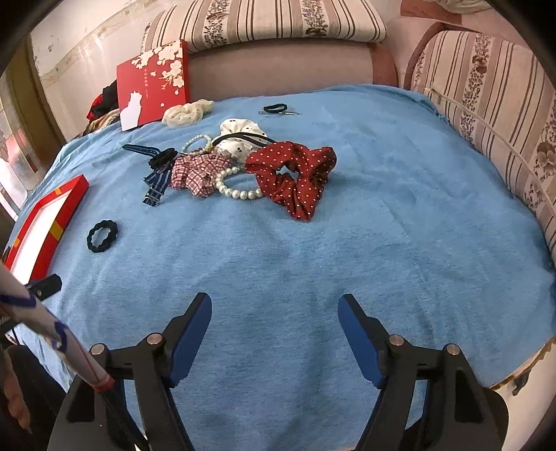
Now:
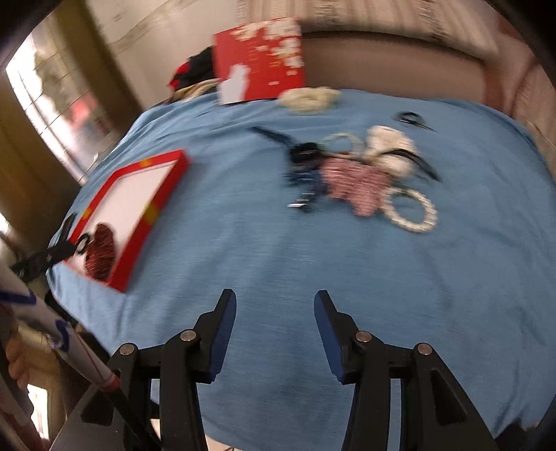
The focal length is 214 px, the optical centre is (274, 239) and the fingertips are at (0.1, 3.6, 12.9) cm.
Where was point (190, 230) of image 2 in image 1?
[81, 237]
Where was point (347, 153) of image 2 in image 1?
[199, 149]
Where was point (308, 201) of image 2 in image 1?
[149, 194]
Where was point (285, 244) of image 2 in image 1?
[136, 232]
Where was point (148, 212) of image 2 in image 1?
[54, 228]
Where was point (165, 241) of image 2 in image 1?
[65, 250]
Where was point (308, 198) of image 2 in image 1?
[149, 192]
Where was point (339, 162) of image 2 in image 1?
[186, 158]
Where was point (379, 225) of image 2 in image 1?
[216, 201]
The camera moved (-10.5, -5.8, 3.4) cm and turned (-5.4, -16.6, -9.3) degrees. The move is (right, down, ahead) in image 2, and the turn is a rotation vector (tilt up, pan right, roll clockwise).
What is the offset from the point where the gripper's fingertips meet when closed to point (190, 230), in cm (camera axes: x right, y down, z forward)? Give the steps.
Match in image 1: (81, 237)
Lens distortion: too large to triangulate
Depth by eye ≈ 26.5 cm
Right of the camera ≈ -11.1 cm
Down from the camera ≈ -1.2 cm
Offset = (right, down, depth) - fingertips = (-11.1, -1.2, 26.5) - (0.1, 3.6, 12.9) = (-11.2, -4.8, 13.6) cm
Between the fingers? no
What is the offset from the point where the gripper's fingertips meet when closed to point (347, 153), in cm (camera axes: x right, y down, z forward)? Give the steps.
Match in image 1: (199, 149)
Lens distortion: too large to triangulate
Depth by eye ≈ 26.8 cm
Right of the camera ≈ 10.1 cm
Down from the camera ≈ -12.0 cm
Offset = (right, down, depth) - fingertips = (10.1, -12.0, 26.8) - (0.1, 3.6, 12.9) = (10.0, -15.6, 13.9) cm
Between the fingers? no
